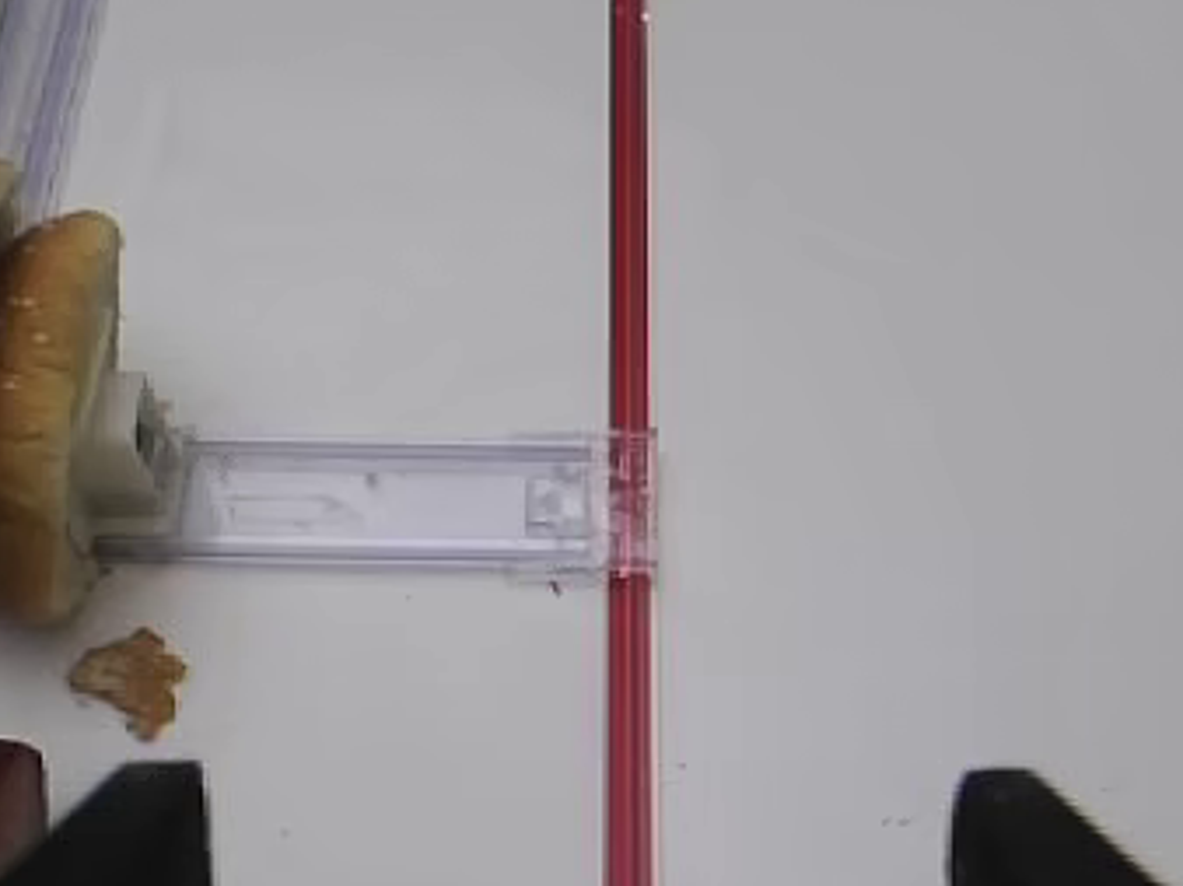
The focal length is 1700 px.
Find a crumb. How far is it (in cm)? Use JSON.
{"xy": [134, 674], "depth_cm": 39.2}
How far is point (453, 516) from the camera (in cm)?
41.6
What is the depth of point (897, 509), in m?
0.419
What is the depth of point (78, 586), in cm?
38.5
